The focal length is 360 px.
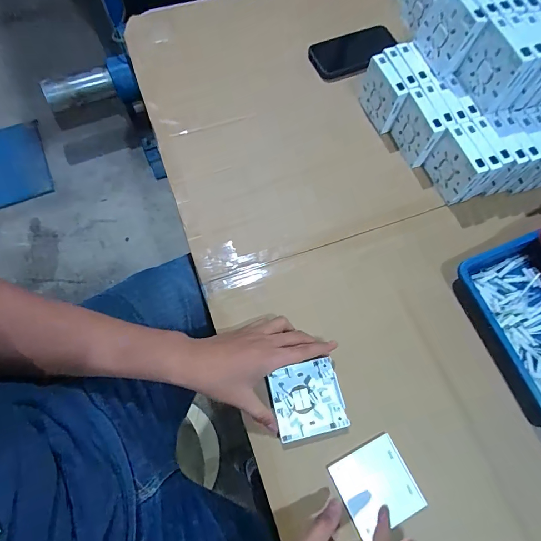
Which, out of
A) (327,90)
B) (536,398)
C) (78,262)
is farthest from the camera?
(78,262)

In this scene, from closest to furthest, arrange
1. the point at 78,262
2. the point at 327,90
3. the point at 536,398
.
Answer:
the point at 536,398
the point at 327,90
the point at 78,262

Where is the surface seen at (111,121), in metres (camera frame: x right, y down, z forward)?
(-0.649, -0.606, 1.464)

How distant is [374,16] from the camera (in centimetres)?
79.1

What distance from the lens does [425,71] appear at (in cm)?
56.3

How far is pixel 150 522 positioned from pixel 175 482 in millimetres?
50

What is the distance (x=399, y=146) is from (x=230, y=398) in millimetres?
497

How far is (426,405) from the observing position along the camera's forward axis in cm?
56.5

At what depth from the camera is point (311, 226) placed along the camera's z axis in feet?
1.871

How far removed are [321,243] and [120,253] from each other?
1.013 meters

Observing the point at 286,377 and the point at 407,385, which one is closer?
the point at 286,377

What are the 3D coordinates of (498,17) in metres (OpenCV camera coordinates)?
(0.307, -0.341, 0.483)

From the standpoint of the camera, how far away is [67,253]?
4.362 ft

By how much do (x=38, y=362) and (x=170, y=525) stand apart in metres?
0.219

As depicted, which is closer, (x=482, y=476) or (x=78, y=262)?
(x=482, y=476)

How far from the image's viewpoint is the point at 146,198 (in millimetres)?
1403

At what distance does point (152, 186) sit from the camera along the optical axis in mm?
1425

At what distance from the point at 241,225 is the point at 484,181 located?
0.371 metres

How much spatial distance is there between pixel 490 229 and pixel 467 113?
18.0 cm

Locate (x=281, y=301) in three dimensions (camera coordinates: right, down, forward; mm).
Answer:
(20, 53, 618)

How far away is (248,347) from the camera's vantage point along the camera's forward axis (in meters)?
0.414

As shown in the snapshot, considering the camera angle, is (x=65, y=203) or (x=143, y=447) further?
(x=65, y=203)

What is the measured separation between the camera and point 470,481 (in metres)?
0.489
